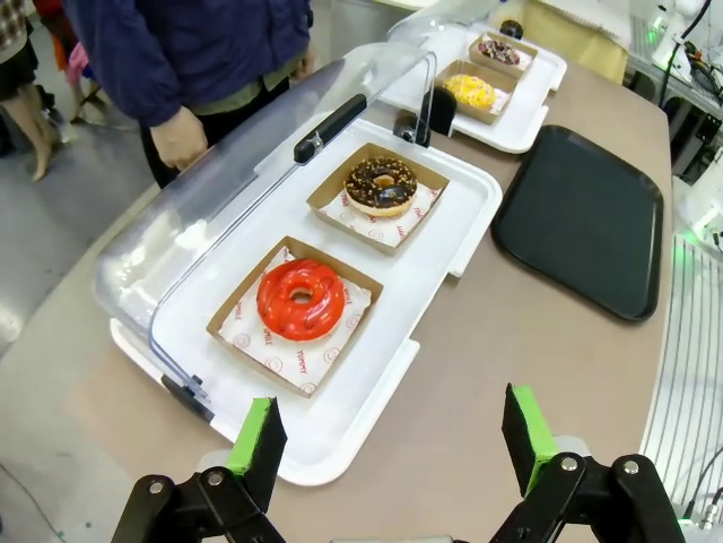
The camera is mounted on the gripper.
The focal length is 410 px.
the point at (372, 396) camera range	38 cm
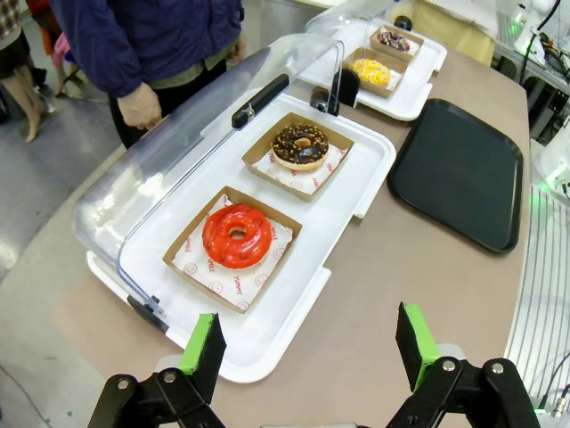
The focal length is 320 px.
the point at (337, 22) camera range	58 cm
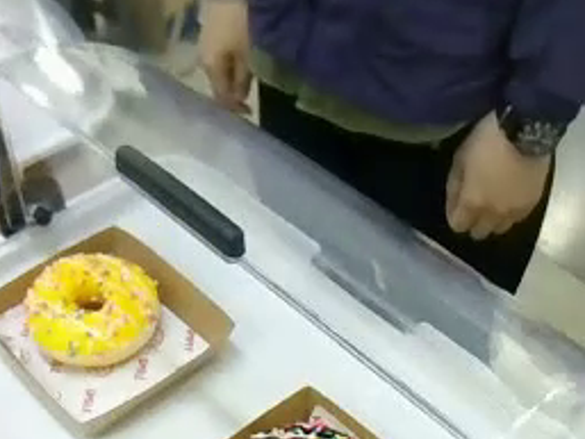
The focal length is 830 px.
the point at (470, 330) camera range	39 cm
